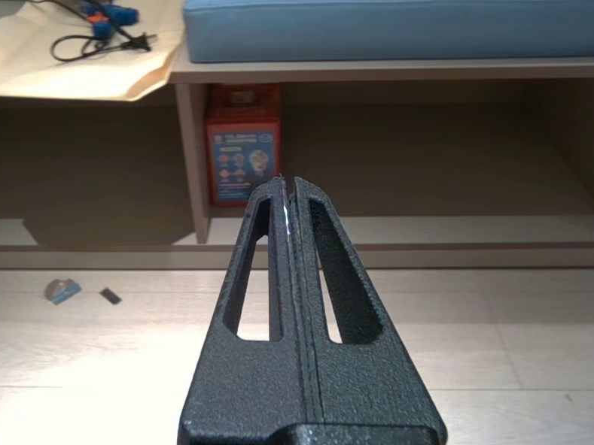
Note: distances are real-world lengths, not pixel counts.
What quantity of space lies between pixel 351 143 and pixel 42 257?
0.710 meters

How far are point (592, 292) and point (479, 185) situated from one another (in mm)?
284

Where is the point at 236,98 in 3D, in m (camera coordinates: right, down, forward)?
(-0.118, -0.239, 0.927)

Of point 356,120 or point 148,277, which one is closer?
point 148,277

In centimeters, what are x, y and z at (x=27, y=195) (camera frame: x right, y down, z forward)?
(-57.1, -5.9, 98.2)

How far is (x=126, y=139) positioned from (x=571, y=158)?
0.993 metres

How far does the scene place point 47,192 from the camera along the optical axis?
3.254 feet

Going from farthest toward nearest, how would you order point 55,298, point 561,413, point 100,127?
point 100,127, point 55,298, point 561,413

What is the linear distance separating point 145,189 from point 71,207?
0.156 meters

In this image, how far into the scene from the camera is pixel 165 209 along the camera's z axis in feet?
3.194

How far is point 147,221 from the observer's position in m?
0.950

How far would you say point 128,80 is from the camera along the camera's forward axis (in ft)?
2.060

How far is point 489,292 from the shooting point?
3.158 feet

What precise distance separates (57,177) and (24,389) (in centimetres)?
46.3

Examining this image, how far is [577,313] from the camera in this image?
3.085 ft

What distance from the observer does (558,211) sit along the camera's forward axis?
3.340ft

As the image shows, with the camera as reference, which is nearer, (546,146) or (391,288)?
(391,288)

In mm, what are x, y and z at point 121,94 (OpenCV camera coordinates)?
(-229, -168, 616)

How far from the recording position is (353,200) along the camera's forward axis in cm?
101.6

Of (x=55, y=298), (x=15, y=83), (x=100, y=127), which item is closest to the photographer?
(x=15, y=83)

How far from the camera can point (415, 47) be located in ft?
2.315

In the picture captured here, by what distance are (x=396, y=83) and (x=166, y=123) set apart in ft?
1.875

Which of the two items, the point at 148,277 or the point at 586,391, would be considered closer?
the point at 586,391
